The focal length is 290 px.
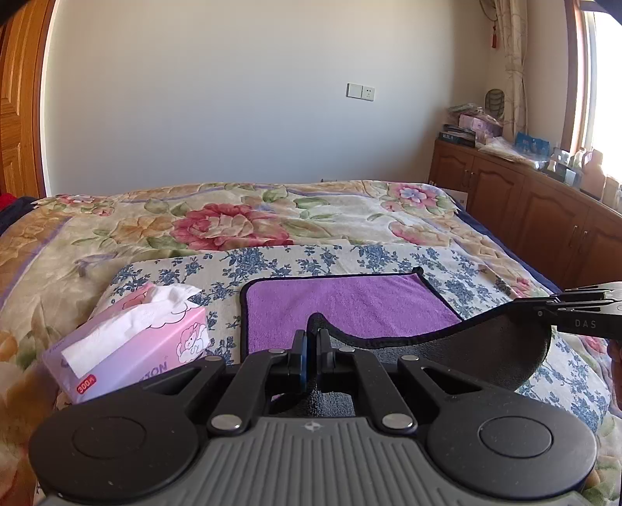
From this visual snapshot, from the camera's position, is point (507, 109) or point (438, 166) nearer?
point (507, 109)

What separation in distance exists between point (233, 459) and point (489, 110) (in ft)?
7.283

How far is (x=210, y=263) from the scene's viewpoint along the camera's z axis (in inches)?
17.04

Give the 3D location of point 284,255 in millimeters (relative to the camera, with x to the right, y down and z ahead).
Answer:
(-48, -23, 474)

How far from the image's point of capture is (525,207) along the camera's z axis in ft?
3.497

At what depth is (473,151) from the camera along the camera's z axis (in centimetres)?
134.5

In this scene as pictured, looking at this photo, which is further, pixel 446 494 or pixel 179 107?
pixel 179 107

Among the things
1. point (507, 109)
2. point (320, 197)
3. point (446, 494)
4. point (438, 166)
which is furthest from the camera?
point (438, 166)

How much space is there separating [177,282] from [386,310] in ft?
0.954

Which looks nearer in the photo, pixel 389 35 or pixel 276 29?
pixel 276 29

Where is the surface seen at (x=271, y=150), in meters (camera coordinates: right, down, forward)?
(-0.231, -0.647, 1.468)

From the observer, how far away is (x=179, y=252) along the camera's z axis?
1.515 feet

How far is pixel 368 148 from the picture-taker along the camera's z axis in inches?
62.69

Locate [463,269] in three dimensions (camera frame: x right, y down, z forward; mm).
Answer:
(286, -2, 503)

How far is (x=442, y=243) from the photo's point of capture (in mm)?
643

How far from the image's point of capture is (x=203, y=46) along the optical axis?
106.8 centimetres

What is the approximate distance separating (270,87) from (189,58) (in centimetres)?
47.6

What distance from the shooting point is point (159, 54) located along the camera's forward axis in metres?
1.014

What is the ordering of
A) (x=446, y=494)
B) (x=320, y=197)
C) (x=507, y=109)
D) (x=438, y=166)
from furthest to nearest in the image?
(x=438, y=166)
(x=507, y=109)
(x=320, y=197)
(x=446, y=494)

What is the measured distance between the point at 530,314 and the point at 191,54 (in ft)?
5.404

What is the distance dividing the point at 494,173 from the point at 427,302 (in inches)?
49.66

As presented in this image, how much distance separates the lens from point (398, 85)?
141.7 cm

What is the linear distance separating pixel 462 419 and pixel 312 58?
1.664m
